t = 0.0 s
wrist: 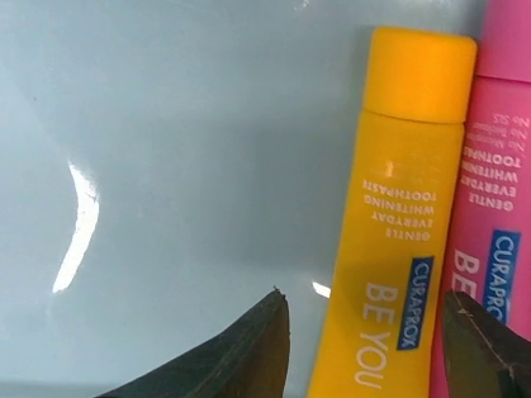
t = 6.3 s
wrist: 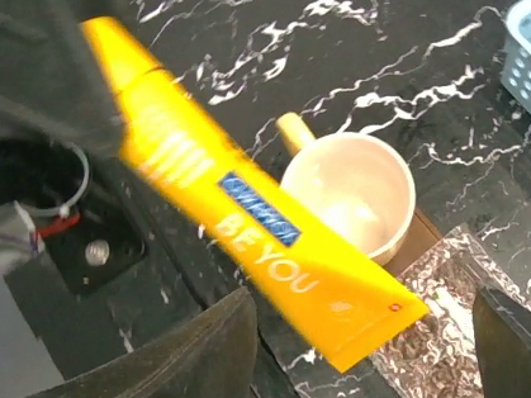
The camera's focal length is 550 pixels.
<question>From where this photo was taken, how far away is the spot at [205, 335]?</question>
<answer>approximately 11.1 cm</answer>
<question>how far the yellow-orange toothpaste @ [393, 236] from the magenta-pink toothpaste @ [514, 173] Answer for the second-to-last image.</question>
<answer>approximately 3.7 cm</answer>
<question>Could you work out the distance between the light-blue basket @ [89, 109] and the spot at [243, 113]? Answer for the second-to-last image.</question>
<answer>approximately 4.8 cm</answer>
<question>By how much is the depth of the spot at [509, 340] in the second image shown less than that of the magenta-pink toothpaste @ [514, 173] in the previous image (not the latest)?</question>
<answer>3.3 cm</answer>
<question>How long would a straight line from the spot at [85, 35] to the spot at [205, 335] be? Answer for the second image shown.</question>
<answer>approximately 9.7 cm</answer>
